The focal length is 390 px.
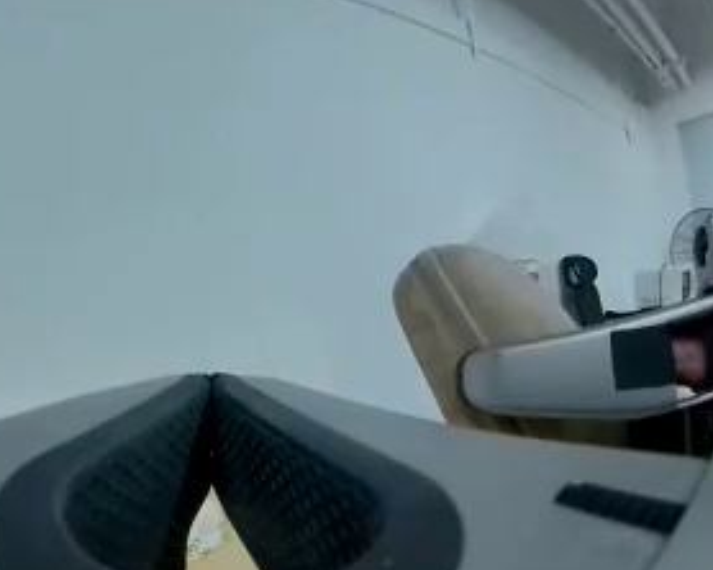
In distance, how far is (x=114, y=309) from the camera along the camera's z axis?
0.847 meters

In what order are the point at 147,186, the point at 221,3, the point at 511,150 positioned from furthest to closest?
1. the point at 511,150
2. the point at 221,3
3. the point at 147,186

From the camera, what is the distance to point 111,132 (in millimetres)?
817

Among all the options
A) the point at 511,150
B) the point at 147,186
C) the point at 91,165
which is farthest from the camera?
the point at 511,150

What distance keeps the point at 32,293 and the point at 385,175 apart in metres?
1.213

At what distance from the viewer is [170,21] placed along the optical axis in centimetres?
90.3

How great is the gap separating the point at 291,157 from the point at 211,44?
0.451 metres

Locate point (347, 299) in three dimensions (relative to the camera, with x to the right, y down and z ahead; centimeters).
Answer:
(-2.8, 4.6, 131.6)

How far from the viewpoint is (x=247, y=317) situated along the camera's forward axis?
3.565 feet

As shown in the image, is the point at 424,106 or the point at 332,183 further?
the point at 424,106

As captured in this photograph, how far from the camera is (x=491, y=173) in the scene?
1883 mm

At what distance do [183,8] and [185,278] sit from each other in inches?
33.97

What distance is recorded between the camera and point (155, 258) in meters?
0.910

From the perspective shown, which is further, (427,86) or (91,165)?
(427,86)

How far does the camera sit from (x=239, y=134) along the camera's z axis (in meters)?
1.060

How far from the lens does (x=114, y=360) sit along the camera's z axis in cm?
85.1

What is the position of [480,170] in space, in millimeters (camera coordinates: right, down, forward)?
(595, -503, 1829)

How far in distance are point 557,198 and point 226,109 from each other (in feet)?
6.752

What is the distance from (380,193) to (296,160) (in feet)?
1.192

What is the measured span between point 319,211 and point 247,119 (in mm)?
375

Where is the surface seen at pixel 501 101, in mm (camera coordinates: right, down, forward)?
(832, -932, 2021)

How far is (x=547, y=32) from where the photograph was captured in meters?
2.643

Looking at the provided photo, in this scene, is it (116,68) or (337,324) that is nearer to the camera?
(116,68)
